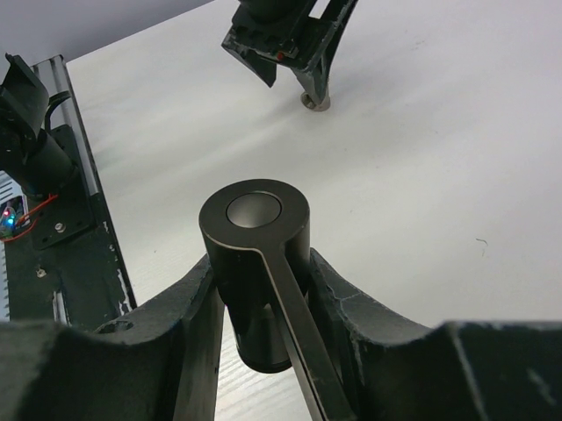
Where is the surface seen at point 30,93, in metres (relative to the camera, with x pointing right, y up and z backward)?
(-0.252, 0.118, -0.371)

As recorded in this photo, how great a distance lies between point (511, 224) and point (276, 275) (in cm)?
33.9

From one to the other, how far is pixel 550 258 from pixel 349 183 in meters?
0.187

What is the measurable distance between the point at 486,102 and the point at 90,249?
0.470m

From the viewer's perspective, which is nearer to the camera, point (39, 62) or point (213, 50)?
point (213, 50)

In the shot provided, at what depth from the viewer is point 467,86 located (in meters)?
0.460

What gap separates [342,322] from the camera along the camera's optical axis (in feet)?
0.254

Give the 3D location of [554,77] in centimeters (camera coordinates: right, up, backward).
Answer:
(31.6, 15.4, -44.8)

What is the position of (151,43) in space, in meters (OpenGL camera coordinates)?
(-0.215, 0.277, -0.619)

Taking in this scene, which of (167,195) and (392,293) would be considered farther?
(167,195)

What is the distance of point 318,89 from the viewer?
1.343 feet

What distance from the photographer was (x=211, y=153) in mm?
455

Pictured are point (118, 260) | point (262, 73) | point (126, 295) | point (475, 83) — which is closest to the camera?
point (126, 295)

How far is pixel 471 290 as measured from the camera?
1.058 ft

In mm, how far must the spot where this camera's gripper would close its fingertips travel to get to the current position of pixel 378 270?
219

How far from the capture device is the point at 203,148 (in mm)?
462

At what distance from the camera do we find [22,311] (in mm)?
361

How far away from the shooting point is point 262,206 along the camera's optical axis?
104 millimetres

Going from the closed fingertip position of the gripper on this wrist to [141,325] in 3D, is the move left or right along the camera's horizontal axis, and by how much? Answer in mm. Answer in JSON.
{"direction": "left", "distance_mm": 20}

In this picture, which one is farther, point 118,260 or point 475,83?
point 475,83

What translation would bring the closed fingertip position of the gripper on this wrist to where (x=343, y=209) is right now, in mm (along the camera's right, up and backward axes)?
(70, 19, -236)

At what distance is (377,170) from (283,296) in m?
0.344

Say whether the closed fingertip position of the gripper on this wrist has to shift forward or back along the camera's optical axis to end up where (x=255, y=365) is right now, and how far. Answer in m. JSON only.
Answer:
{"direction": "back", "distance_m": 0.020}

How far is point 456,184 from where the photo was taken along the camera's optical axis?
0.384 metres

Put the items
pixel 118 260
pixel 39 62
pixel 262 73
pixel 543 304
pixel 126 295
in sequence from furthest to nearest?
pixel 39 62 > pixel 262 73 > pixel 118 260 > pixel 126 295 > pixel 543 304

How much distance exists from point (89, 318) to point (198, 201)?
15.9cm

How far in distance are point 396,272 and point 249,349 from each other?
0.244 m
